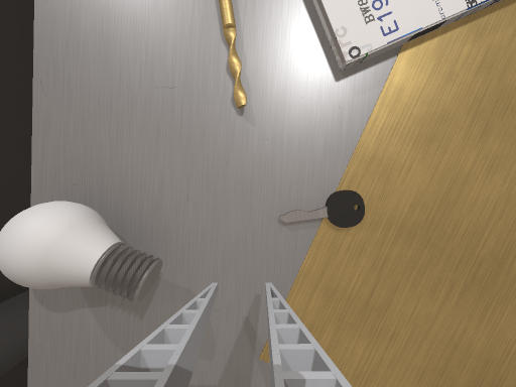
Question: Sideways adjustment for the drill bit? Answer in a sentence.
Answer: The TCP must translate sideways to align with the drill bit, by 0.5 cm to the left.

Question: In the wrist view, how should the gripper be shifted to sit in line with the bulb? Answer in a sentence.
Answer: For the TCP to aim directly at the bulb, the required in-plane correction is 8.2 cm to the left and 2.7 cm up.

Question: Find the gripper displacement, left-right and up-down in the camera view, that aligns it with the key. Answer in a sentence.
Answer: To line the gripper up with the key, it should move 5.8 cm to the right and 4.4 cm up.

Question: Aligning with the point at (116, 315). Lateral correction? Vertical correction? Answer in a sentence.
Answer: Aiming the tool tip at the point at (116, 315) without moving forward requires 8.7 cm to the left and 3.0 cm down.

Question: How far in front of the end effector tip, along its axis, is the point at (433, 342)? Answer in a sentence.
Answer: The approach-axis offset between the TCP and the point at (433, 342) is 1.7 cm.

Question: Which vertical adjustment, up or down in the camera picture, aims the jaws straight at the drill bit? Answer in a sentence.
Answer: In image space, the end effector points at the drill bit after moving up.

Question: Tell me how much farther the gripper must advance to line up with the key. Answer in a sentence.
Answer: The remaining forward travel before the fingers are even with the key is 1.3 cm.

